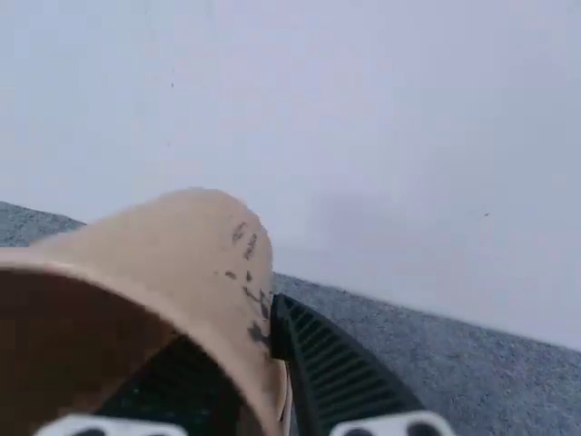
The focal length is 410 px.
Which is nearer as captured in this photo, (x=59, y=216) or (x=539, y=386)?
(x=539, y=386)

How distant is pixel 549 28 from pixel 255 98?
0.658ft

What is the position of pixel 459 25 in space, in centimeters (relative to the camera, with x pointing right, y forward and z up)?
(10.1, 25.7, 12.0)

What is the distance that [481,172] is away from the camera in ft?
1.01

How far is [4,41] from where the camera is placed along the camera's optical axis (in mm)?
352

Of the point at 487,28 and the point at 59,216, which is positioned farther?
the point at 59,216

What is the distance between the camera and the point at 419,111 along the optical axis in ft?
0.96

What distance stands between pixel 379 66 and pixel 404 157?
0.07 metres

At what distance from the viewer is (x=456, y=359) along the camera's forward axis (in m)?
0.37

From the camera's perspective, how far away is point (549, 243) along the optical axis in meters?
0.33

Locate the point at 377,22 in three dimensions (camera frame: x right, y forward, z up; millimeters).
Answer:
(51, 269, 129)

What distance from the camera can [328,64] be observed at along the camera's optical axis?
29.1 cm

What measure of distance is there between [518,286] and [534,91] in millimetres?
174

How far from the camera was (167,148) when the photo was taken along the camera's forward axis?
0.37 m

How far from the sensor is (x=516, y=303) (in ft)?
1.21

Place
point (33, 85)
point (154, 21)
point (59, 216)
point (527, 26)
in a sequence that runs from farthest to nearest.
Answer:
point (59, 216) > point (33, 85) > point (154, 21) > point (527, 26)

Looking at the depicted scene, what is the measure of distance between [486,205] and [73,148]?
384 millimetres

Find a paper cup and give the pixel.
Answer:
(163, 264)
